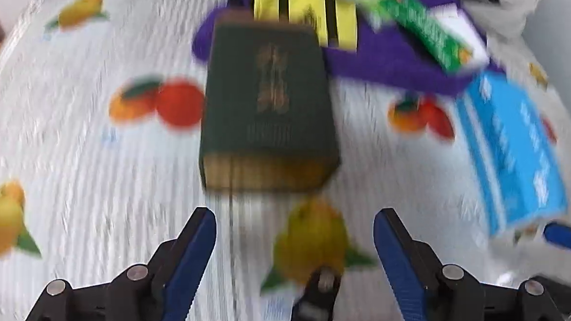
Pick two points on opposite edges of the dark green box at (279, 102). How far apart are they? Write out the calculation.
Real size: about 7.6 cm
Edge pixels: (204, 102), (331, 102)
Size in pixels = 331 - 204 = 127 px
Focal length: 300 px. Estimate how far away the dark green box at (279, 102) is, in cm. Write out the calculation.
Distance = focal length * real size / size in pixels = 300 * 7.6 / 127 = 18.0 cm
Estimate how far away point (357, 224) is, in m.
0.21
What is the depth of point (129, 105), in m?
0.22
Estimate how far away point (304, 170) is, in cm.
17.2
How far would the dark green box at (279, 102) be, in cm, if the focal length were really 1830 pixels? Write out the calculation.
Distance = focal length * real size / size in pixels = 1830 * 7.6 / 127 = 109.5 cm
